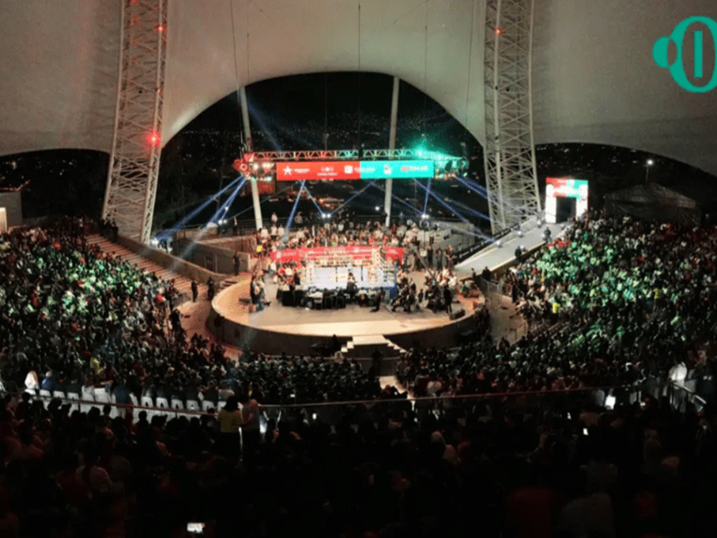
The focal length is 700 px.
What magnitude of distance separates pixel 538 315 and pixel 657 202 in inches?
311

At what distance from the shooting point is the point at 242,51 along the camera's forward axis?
938 inches

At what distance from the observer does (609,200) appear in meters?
22.9

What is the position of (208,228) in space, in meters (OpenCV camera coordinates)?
(-6.18, -1.68, 28.61)

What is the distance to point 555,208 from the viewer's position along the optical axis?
2451 centimetres

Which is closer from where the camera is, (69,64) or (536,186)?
(69,64)

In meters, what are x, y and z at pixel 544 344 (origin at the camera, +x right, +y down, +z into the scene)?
(3.17, 1.29, 11.98)

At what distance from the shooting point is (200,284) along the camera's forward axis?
2243 centimetres

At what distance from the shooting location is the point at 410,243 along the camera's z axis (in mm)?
22742

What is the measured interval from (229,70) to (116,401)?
59.7 feet

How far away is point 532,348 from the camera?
37.6 feet

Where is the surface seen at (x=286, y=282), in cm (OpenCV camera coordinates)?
(-197, 38, 1906)

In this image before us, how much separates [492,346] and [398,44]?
15821 millimetres

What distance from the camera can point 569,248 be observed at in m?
19.1

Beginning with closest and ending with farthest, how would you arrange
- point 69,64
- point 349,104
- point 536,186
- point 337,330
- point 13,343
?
1. point 13,343
2. point 337,330
3. point 69,64
4. point 536,186
5. point 349,104

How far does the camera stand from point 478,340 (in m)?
16.4

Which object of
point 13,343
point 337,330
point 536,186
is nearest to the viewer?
point 13,343

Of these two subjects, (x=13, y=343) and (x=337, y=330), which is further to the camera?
(x=337, y=330)

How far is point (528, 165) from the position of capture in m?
24.5

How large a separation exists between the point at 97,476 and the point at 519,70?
21.4 metres

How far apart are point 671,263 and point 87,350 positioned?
38.7ft

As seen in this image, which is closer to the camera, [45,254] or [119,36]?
[45,254]

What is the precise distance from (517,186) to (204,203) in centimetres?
1466
